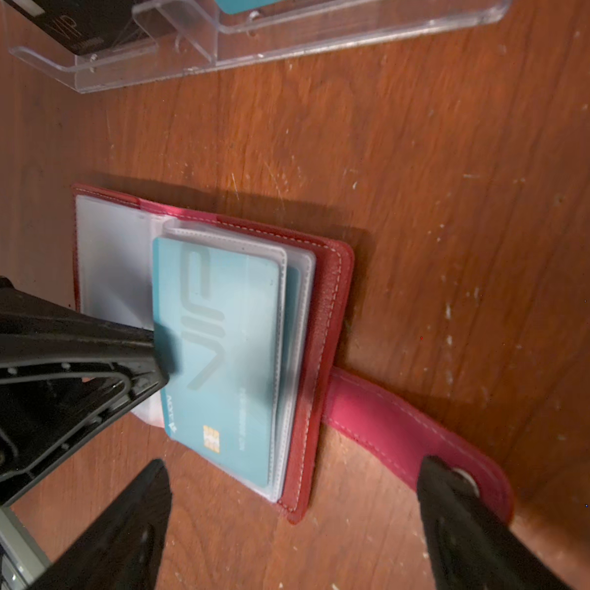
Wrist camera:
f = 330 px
Give the 3D distance separating the black VIP card near (91, 25) and the teal credit card near (216, 289).
[1] 2.6 in
[2] 10.2 in
[3] 5.1 in
[4] 1.3 in
=> [3] 5.1 in
Can you estimate how long the teal credit card near (216, 289) is?
[1] 3.2 in
[2] 6.9 in
[3] 2.1 in
[4] 4.7 in
=> [1] 3.2 in
What's the depth of the teal credit card near (216, 289) in this frame?
[1] 4.3 in
[2] 2.3 in
[3] 0.6 in
[4] 1.2 in
=> [1] 4.3 in
How far is the black VIP card near (91, 25) from me, looking through this camera?
[1] 12.3 in
[2] 8.4 in
[3] 5.7 in
=> [3] 5.7 in
